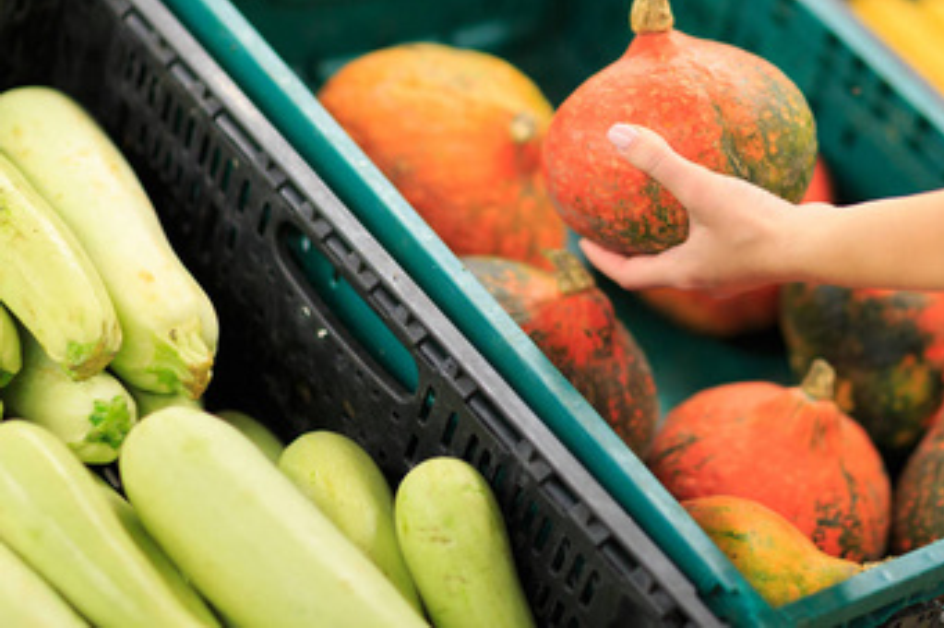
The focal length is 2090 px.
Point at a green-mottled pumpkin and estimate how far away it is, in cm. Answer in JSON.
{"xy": [690, 120], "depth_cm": 103.2}
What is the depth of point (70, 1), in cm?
118.2
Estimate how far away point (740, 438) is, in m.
1.124
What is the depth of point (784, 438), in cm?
112.2
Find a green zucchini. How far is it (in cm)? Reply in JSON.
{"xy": [350, 499], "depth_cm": 101.9}
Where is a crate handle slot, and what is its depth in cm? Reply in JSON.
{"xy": [350, 305], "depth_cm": 108.7}
